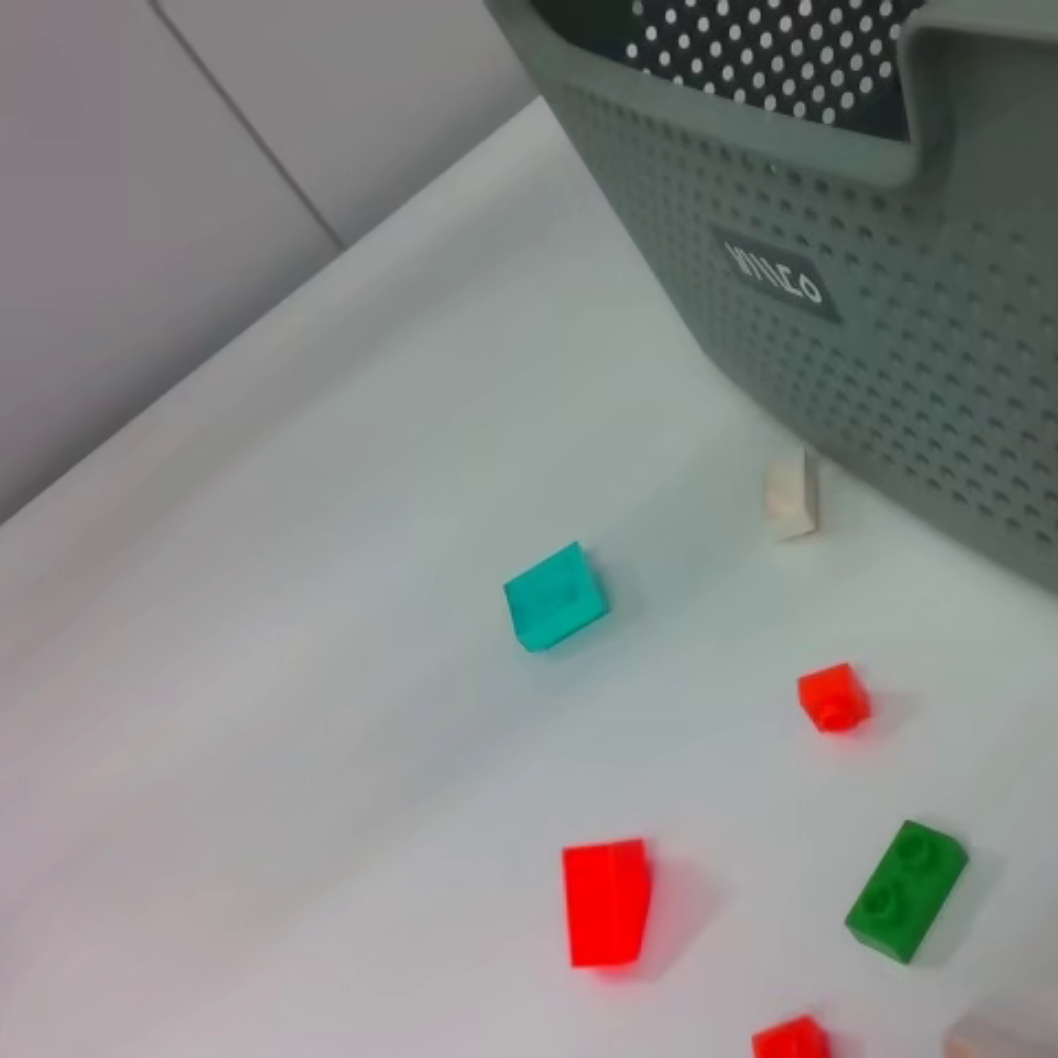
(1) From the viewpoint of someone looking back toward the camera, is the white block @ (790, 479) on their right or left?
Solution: left
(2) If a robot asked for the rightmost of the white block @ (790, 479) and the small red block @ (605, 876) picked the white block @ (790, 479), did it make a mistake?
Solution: no
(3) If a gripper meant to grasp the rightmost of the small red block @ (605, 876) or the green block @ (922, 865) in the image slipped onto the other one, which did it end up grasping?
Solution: the small red block
